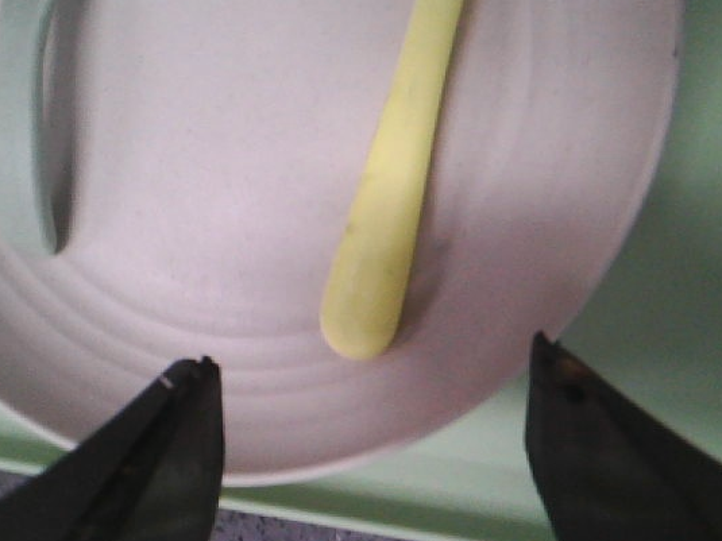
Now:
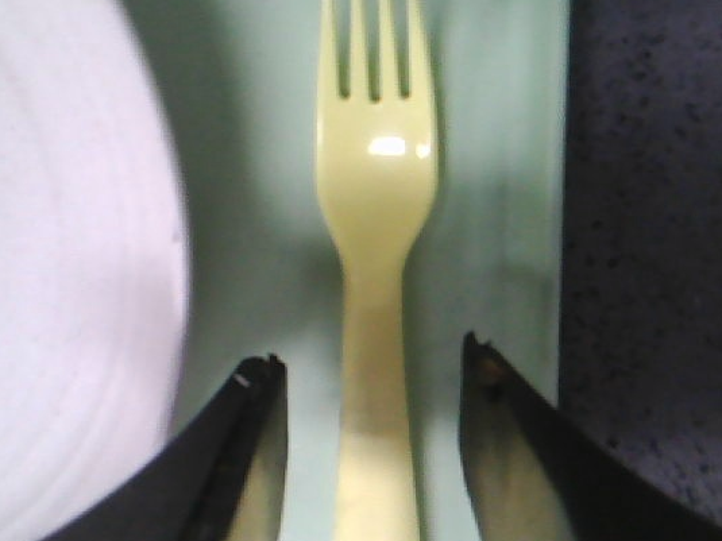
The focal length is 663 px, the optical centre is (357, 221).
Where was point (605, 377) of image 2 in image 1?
out of view
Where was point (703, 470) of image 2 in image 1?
out of view
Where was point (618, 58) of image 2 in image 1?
out of view
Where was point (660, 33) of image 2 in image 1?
out of view
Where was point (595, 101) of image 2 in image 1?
out of view
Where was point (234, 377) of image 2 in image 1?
on the gripper
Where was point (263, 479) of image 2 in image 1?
on the gripper
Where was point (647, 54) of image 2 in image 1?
out of view
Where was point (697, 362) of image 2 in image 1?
out of view
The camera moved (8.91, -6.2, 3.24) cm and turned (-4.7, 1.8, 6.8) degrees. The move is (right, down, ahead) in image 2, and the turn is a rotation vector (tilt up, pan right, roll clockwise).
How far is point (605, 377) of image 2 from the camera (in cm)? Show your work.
Match in image 1: out of view, so can't triangulate
Depth ≈ 14.8 cm
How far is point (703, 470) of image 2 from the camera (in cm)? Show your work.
Match in image 1: out of view, so can't triangulate
Depth ≈ 15.0 cm
